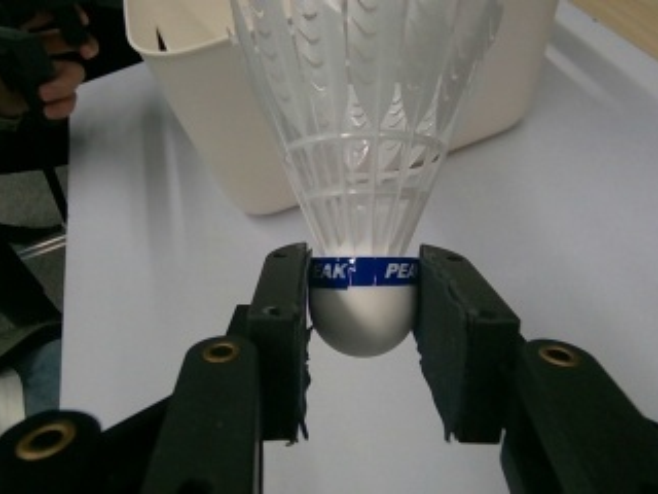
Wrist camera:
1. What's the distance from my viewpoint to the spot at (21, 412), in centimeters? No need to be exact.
approximately 37 cm
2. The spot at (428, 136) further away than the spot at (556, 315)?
no
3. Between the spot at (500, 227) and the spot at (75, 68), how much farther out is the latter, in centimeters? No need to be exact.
approximately 7 cm
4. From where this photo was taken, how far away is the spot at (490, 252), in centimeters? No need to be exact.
approximately 29 cm
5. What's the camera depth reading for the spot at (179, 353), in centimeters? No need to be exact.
approximately 29 cm
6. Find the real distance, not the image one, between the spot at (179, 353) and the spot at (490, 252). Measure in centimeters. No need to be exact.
approximately 21 cm
